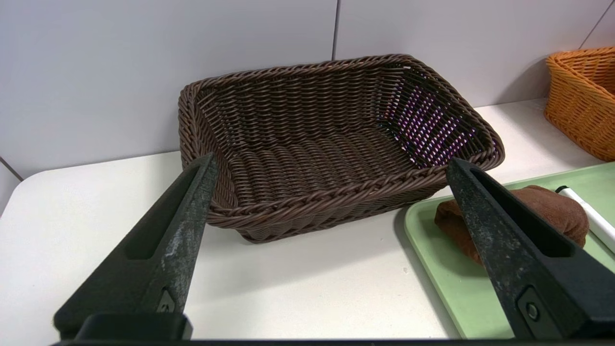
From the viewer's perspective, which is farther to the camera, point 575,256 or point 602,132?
point 602,132

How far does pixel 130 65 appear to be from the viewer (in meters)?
0.321

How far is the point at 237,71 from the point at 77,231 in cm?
24.7

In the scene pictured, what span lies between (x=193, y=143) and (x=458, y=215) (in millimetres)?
264

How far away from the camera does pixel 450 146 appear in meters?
0.349

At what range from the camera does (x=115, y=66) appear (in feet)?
1.039

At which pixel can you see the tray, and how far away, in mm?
(480, 288), 300 mm

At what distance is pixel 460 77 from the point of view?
453 mm

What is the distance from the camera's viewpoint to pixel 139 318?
60 millimetres

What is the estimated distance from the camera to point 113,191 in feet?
1.207

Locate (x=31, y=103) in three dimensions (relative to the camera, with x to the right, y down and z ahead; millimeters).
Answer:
(-289, -76, 322)

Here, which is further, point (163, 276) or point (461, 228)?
point (461, 228)

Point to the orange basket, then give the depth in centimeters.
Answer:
(584, 86), 40.5 centimeters

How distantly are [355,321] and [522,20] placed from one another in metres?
0.434

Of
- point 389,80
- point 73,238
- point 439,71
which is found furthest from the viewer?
point 439,71

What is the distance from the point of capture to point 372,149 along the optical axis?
412mm

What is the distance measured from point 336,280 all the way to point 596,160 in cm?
41.9

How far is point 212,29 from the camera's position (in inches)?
12.43

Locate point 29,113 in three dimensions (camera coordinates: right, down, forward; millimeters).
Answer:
(-298, -66, 329)
